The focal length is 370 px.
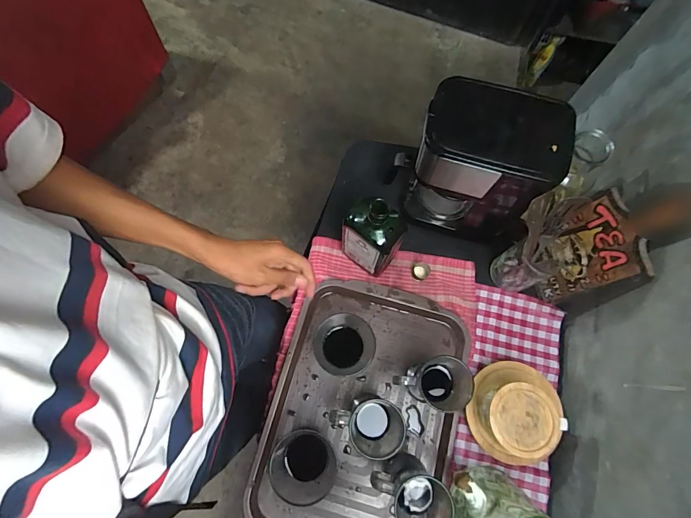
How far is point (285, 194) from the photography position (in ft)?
5.12

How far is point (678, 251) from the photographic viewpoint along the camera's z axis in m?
0.50

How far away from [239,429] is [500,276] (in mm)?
597

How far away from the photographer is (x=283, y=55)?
5.760 feet

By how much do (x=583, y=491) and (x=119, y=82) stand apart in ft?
6.31

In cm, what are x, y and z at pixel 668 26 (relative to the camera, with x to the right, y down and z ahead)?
(56.6, -40.7, 64.9)

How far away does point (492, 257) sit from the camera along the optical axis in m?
0.72

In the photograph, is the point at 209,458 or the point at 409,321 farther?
the point at 409,321

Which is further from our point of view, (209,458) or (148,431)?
(209,458)

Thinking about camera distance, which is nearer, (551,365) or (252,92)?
(551,365)

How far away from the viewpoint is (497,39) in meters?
1.97

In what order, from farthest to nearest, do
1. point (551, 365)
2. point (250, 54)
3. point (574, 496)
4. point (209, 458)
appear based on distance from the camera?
point (250, 54) > point (551, 365) > point (574, 496) > point (209, 458)

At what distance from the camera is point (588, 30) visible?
84.60 inches

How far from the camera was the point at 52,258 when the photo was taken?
0.814 feet

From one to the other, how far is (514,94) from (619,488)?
0.56 meters

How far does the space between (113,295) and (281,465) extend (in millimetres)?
384

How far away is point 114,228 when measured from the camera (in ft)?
1.30

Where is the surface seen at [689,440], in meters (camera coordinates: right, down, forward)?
(0.392, 0.207, 0.422)

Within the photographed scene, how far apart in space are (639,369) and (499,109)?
40.8cm

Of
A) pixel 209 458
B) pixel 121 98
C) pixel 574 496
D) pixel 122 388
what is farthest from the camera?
pixel 121 98

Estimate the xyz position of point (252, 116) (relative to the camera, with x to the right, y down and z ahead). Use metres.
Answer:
(-0.417, -0.640, 1.666)

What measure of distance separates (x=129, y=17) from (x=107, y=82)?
27.8 cm

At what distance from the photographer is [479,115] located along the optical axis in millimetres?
514
